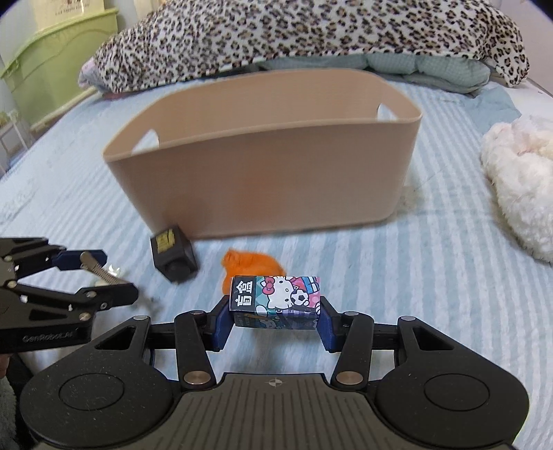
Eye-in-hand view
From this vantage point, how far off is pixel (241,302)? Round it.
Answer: 12 cm
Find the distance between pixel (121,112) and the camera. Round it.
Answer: 59 cm
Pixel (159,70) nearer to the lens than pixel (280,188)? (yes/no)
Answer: no
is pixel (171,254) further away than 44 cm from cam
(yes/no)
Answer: no
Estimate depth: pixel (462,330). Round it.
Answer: 17 cm
